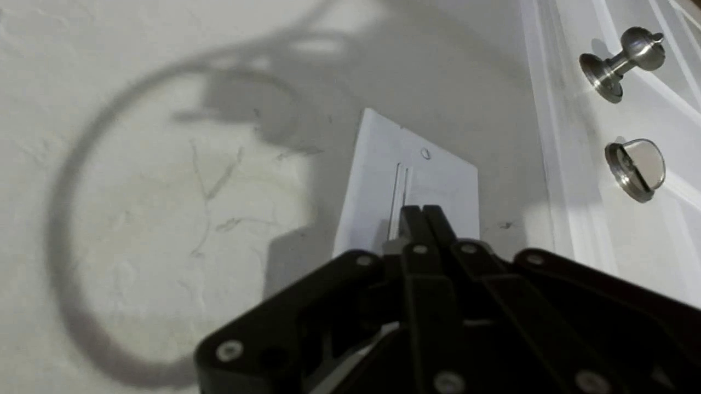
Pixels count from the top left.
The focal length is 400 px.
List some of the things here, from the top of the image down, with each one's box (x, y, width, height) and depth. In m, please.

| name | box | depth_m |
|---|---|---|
| white door | [521, 0, 180, 306] | 0.347 |
| silver door knob | [579, 27, 86, 76] | 0.417 |
| silver door knob | [605, 139, 61, 64] | 0.369 |

